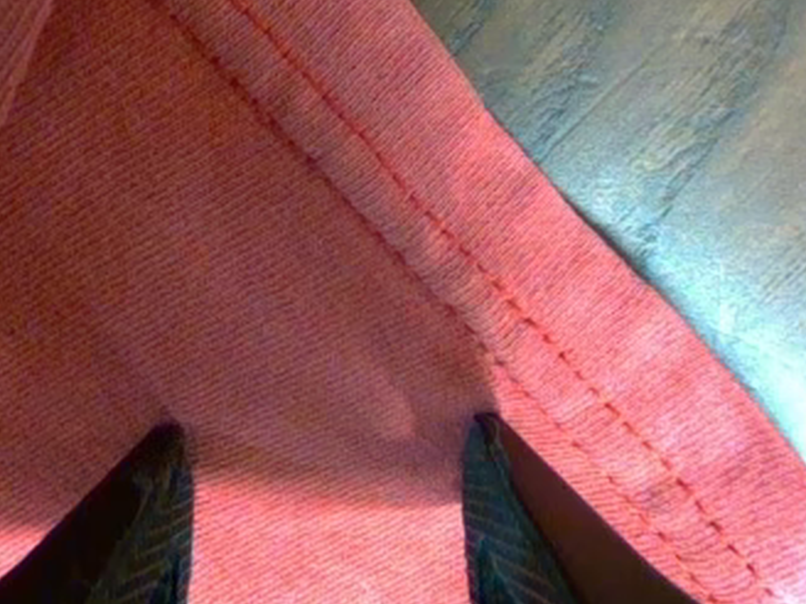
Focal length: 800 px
[request] How far ahead, along the approach direction, is the red cloth seen at column 35, row 197 from the gripper fingers, in centimeters?
[reply] 0.6 centimetres along the approach axis.
[request] Looking at the image, how far left or right of the fingertips is the red cloth seen at column 35, row 197, in centimeters?
[reply] Just about 3.0 centimetres to the left.
